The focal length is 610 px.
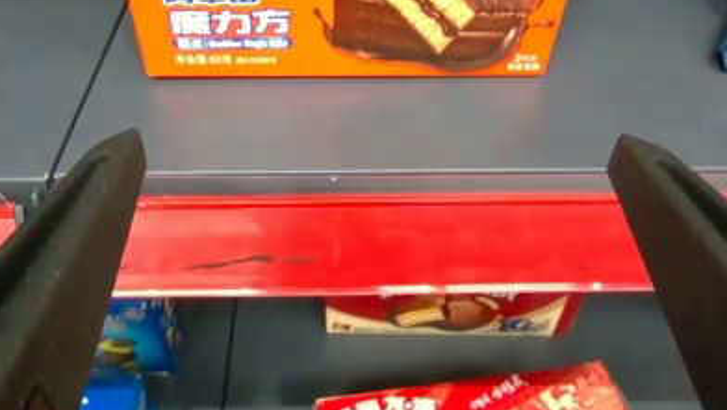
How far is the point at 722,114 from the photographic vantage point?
0.974ft

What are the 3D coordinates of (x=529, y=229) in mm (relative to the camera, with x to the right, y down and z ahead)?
(71, 10, 266)

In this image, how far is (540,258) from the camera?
0.274m

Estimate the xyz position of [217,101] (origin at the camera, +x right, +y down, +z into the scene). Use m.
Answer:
(-0.072, -0.051, 0.292)

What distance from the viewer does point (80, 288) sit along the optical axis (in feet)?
0.304

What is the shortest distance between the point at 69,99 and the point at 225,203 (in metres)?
0.105

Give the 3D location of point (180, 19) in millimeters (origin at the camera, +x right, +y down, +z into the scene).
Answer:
(-88, -89, 283)

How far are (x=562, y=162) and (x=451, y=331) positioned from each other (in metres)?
0.462

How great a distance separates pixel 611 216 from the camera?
26.1 centimetres

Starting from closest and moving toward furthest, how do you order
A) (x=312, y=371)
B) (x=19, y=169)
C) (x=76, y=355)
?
(x=76, y=355), (x=19, y=169), (x=312, y=371)

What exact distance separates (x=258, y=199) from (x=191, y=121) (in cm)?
5.7

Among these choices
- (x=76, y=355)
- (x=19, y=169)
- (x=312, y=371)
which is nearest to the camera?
(x=76, y=355)

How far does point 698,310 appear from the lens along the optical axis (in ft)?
0.331

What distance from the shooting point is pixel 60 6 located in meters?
0.343

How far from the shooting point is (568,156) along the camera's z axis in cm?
27.4

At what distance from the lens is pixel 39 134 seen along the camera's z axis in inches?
10.58

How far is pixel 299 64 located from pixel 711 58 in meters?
0.222

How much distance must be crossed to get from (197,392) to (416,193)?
0.483 metres

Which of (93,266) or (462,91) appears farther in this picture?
(462,91)

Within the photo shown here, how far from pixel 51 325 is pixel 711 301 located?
0.323 feet

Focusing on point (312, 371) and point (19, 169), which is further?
point (312, 371)

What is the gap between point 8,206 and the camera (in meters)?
0.249

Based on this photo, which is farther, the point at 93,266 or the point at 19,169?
the point at 19,169
